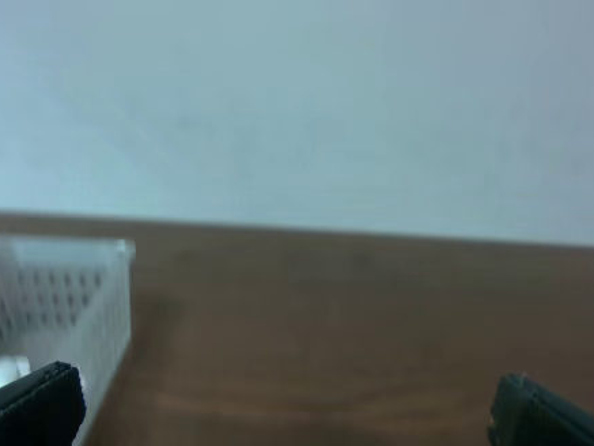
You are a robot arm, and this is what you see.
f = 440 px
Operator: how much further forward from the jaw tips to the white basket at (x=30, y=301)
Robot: 260 millimeters.
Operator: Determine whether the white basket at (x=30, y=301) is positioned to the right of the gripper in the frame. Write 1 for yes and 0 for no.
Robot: 0
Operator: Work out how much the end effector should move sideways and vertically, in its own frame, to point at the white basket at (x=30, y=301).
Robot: Left by 227 millimeters, down by 138 millimeters.
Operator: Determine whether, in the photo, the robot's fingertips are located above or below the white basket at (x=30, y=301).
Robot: Below.
